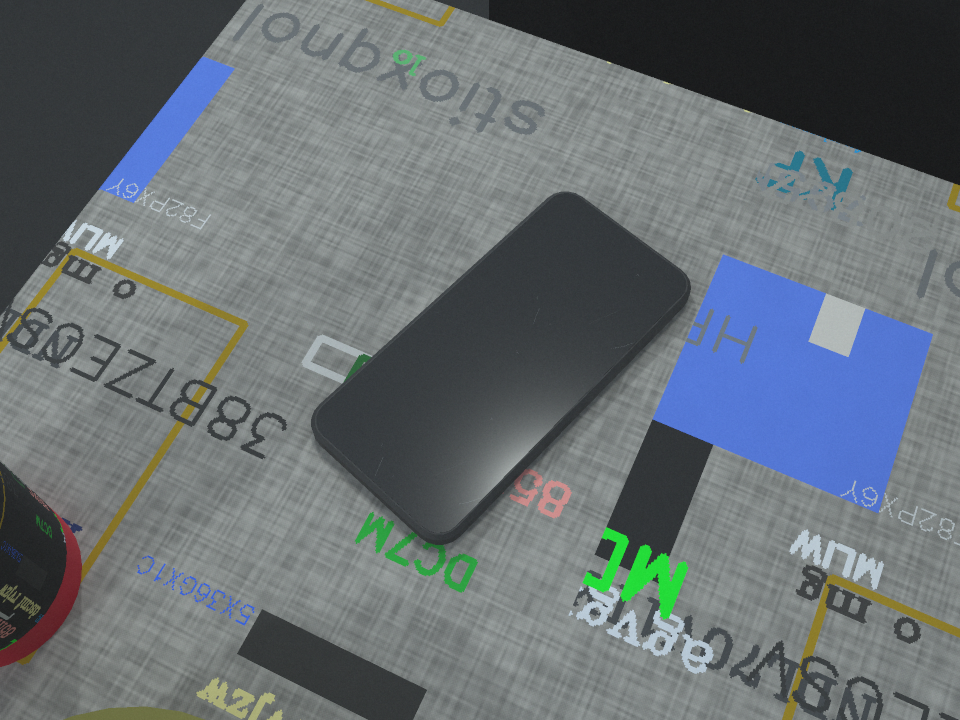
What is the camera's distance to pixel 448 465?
35.7 cm

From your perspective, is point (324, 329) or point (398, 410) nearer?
point (398, 410)

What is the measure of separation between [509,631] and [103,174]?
1316 millimetres

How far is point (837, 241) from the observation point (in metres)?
0.410

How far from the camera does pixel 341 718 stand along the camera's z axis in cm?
32.7

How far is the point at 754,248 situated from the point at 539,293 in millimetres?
89

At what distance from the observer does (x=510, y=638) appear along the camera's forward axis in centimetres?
33.9

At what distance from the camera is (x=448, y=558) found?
1.151ft

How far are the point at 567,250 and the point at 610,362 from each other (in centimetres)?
4.9

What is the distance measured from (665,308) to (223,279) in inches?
6.57

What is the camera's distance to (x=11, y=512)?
29.4cm

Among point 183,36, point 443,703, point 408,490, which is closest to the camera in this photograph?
point 443,703

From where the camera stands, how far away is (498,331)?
1.251ft

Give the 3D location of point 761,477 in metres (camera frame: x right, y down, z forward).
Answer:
(0.098, 0.041, 0.365)

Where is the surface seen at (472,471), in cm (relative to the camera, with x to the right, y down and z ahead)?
(-0.3, 3.8, 35.6)

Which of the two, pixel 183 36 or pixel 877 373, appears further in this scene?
pixel 183 36

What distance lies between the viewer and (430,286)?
1.310ft

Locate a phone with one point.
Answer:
(499, 365)
